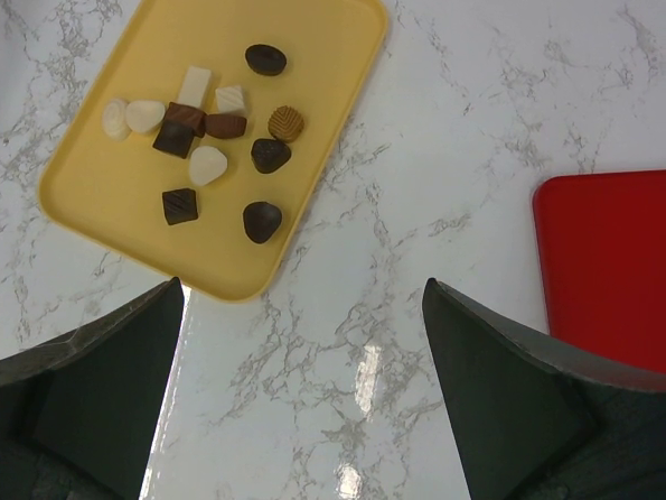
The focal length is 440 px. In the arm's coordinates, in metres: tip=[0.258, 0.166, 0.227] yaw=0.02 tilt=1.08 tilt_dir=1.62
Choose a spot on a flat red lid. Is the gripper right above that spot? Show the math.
Flat red lid: at (604, 253)
Going straight down, the gripper lands at: (314, 313)
Gap right in the picture ~ 0.238 m
Gap up in the picture ~ 0.046 m
Picture right, in the arm's axes = (cos(yaw), sin(yaw)) = (cos(0.02), sin(0.02)) = (1.000, 0.020)
Picture up, in the arm's axes = (-sin(yaw), cos(yaw)) = (-0.020, 1.000)
Move = gap right * picture right + gap up * picture up = 0.238 * (1.000, 0.020) + 0.046 * (-0.020, 1.000) = (0.237, 0.051) m
Target = tip + move = (0.258, 0.166) + (0.237, 0.051) = (0.495, 0.217) m
Length of the move = sqrt(0.237**2 + 0.051**2) = 0.242 m
Lined up (within 0.02 m)? 0.242 >= 0.02, so no
